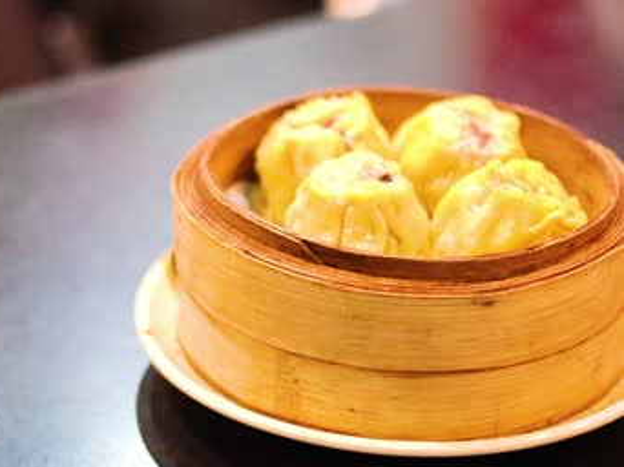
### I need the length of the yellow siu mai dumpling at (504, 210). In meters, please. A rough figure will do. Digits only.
0.05

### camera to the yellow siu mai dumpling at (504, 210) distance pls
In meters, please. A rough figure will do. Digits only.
0.53

